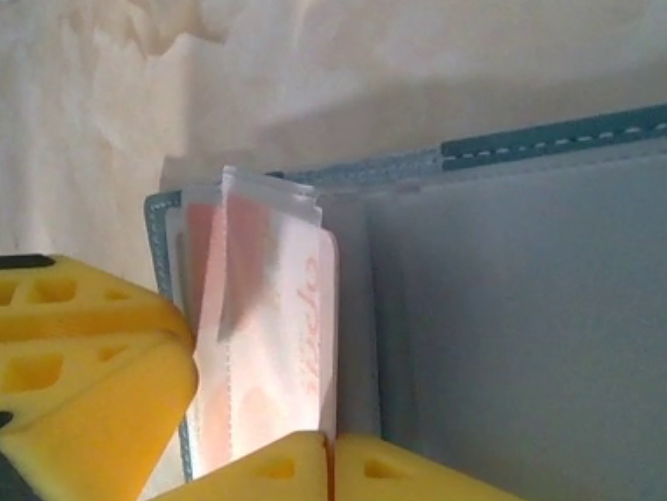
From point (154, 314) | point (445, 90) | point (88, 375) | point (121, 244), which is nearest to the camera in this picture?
point (445, 90)

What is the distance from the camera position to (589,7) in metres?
0.083

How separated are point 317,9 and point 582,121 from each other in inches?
2.09

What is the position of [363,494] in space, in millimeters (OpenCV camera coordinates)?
(3, 26, 75)

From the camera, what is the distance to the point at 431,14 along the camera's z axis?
101 millimetres

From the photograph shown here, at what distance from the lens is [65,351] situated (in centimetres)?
13.1

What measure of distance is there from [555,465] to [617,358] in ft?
0.060

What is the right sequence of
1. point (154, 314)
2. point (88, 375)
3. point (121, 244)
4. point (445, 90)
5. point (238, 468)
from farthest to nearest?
point (121, 244)
point (154, 314)
point (88, 375)
point (445, 90)
point (238, 468)

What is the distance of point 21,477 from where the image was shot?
0.115 m

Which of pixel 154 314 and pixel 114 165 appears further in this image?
pixel 114 165

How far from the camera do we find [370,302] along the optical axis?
4.27 inches

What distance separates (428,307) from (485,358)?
0.037 feet

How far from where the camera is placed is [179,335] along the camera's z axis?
14.6cm

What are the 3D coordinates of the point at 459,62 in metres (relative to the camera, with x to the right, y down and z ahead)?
(0.018, -0.027, 0.099)

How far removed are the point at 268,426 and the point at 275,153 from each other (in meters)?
0.052

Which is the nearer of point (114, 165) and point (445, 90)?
point (445, 90)

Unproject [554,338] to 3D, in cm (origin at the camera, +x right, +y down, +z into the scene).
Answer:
(2.8, 1.1, 8.8)

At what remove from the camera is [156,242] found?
0.564 ft

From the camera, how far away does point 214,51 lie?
14.3 cm

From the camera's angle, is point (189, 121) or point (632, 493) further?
point (189, 121)

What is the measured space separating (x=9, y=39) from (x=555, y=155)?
0.694ft

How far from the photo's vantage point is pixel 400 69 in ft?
0.351
